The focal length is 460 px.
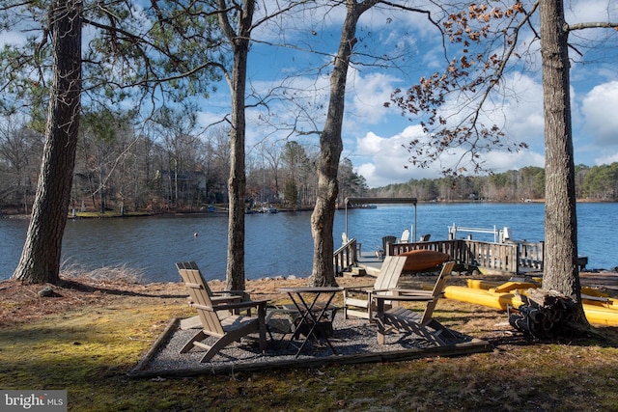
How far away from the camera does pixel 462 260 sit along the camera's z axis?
14250mm

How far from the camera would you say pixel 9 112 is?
33.2 feet

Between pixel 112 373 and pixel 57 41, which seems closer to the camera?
pixel 112 373

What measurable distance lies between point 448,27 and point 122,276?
35.0 feet

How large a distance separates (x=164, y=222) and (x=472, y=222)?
31.7 m

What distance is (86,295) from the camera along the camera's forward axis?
8461 millimetres

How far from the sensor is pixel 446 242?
1426 cm

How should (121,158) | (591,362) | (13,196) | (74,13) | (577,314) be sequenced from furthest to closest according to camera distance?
(13,196) > (74,13) > (121,158) > (577,314) > (591,362)

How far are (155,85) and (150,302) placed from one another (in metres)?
3.92

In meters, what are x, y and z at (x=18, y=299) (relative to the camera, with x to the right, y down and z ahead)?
(-4.84, 1.56, 7.61)

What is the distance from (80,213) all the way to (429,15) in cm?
5140

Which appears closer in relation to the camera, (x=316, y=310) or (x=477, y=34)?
(x=316, y=310)

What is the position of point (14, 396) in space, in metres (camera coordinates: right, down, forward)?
(-2.22, 1.43, 3.44)

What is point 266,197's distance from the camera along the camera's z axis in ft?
260

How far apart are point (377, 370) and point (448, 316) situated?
2718mm

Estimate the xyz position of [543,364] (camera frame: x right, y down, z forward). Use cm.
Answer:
(217, 147, 423)

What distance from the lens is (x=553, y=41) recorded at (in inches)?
220

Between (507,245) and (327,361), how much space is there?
402 inches

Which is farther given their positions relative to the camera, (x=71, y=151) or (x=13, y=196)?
(x=13, y=196)

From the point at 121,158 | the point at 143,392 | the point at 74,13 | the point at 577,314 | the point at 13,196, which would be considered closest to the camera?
the point at 143,392

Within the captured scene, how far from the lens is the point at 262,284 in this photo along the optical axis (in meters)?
11.7

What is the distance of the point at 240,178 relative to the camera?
742cm

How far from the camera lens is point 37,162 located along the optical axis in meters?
51.0
